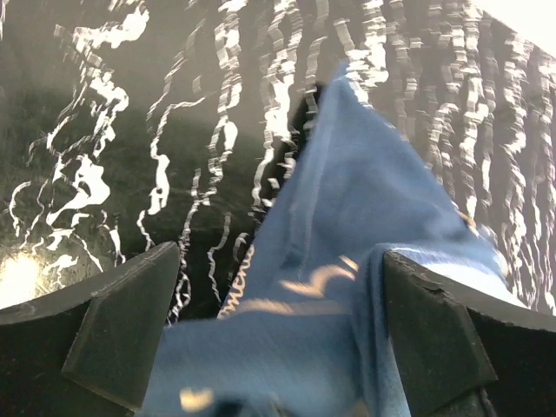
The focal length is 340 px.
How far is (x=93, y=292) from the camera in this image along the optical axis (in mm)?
91

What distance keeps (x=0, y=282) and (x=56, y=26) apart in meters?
0.202

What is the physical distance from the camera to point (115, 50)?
0.287 m

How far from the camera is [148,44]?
301mm

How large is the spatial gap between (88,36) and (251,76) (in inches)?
5.78

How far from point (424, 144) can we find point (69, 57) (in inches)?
16.11

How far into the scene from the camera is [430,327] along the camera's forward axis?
97 mm

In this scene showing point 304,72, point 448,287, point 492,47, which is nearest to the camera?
point 448,287

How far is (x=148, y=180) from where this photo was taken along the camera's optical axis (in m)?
0.288

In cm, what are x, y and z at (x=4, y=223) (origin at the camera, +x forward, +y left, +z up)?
(24.0, 19.7, -0.9)

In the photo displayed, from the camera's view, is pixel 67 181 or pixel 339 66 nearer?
pixel 67 181

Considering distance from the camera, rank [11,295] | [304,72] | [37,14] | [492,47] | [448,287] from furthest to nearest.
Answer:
[492,47], [304,72], [37,14], [11,295], [448,287]

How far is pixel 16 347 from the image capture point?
2.48 inches

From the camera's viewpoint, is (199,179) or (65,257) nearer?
(65,257)

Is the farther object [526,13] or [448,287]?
[526,13]

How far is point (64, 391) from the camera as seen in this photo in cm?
7.7

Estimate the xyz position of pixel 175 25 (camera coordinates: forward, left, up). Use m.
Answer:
(0.314, 0.097, 0.174)

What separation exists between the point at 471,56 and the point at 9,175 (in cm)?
61.4

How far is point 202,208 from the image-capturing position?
307mm

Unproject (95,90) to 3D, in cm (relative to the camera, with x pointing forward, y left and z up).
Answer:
(27.7, 15.1, 10.0)

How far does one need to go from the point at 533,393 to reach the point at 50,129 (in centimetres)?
31.4

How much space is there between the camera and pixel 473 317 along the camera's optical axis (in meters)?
0.078

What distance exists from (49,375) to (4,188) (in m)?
0.233
